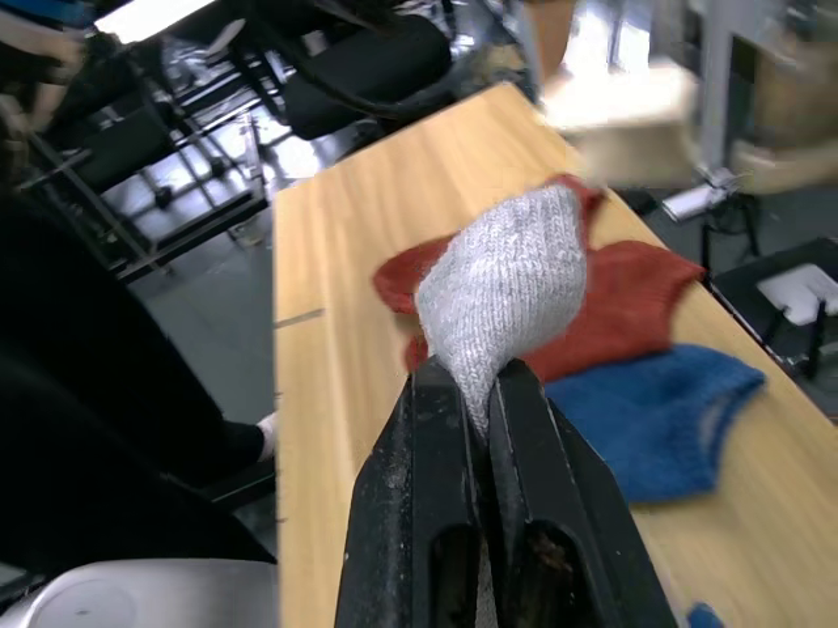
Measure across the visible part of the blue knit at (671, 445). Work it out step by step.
Actual size ≈ 8.1 cm
Opposite edges: (647, 357), (685, 496)
Size in pixels = √((685 − 647)² + (496 − 357)²) = 144 px
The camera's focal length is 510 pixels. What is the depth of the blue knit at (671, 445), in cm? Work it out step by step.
Distance = focal length × actual size / size in pixels = 510 × 8.1 / 144 = 28.7 cm
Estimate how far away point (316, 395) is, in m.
0.381
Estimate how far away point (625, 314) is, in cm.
32.2
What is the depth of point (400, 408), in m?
0.076
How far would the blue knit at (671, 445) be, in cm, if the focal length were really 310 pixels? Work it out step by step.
Distance = focal length × actual size / size in pixels = 310 × 8.1 / 144 = 17.4 cm
